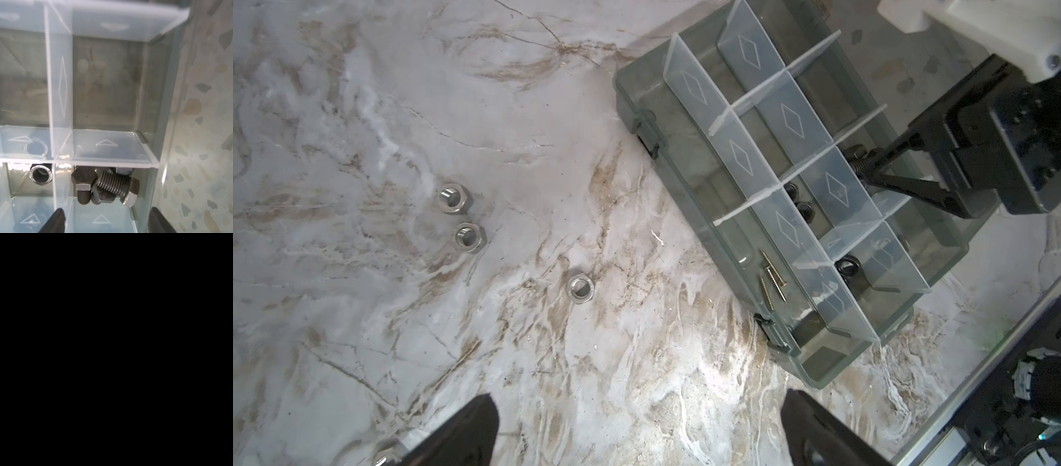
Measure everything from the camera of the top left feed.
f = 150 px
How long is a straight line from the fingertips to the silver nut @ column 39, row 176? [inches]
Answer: 3.1
